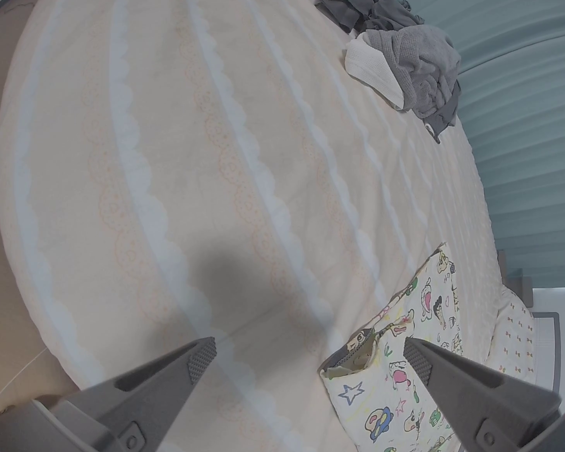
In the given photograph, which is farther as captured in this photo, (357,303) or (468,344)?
(468,344)

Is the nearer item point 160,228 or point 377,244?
point 160,228

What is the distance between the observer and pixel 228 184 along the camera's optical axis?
133mm

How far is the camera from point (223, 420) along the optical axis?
0.10 metres

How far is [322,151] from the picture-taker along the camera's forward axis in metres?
0.18

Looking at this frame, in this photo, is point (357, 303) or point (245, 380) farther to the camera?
point (357, 303)

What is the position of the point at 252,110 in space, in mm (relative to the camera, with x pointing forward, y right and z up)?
(153, -26, 94)

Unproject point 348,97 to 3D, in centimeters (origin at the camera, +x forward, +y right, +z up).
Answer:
(22.5, 7.9, 16.7)

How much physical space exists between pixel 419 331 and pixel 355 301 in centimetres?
14.7

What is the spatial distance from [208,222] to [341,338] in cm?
14.1

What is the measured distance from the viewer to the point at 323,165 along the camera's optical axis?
180 mm

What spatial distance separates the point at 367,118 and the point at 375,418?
35.6 cm

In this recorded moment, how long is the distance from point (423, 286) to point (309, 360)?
0.20m

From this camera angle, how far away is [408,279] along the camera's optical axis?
0.714 feet

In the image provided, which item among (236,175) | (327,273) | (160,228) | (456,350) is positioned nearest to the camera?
(160,228)

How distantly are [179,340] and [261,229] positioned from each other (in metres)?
0.09

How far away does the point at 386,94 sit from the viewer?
266mm

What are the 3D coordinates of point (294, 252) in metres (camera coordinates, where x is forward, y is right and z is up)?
(0.148, 0.009, -0.019)

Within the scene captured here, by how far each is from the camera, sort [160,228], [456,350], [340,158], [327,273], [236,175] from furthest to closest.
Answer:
[456,350]
[340,158]
[327,273]
[236,175]
[160,228]

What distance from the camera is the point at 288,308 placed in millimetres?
137

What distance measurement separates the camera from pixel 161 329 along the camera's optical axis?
9.7 cm

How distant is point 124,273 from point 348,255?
168 millimetres

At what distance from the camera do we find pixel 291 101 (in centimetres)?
17.6
